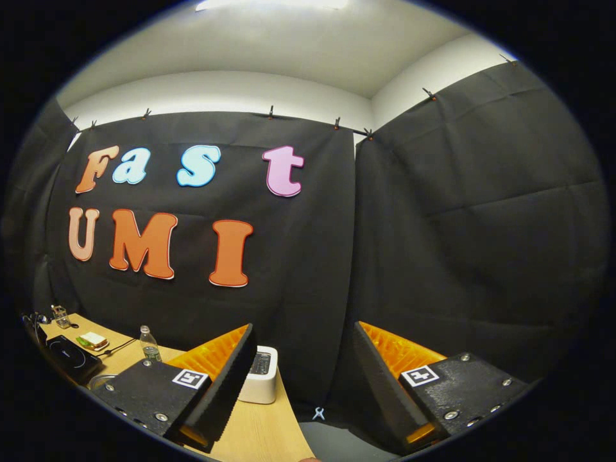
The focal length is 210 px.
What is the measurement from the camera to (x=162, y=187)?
0.76m

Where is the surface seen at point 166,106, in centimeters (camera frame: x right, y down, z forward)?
(-155.2, -159.8, 145.7)

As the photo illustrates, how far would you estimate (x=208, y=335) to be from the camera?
2.322ft

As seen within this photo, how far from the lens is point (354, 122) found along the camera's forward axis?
2096mm

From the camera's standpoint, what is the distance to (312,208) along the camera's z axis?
928mm

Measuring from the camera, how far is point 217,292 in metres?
0.75

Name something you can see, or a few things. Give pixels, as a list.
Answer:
- cooktop [67,353]

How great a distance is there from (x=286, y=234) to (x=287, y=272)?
0.18 m

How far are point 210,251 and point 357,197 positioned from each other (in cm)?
78.9

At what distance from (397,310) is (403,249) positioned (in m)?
0.26

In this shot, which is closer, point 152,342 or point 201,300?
point 152,342

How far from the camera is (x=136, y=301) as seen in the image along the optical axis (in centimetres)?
63.1

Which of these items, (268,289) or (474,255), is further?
(268,289)

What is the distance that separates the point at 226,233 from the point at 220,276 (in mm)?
203

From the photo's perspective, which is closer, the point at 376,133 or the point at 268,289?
the point at 268,289

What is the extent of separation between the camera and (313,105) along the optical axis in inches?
78.58

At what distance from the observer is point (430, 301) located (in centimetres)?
53.1

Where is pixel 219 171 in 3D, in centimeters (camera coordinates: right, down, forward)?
(-40.3, -31.2, 85.2)
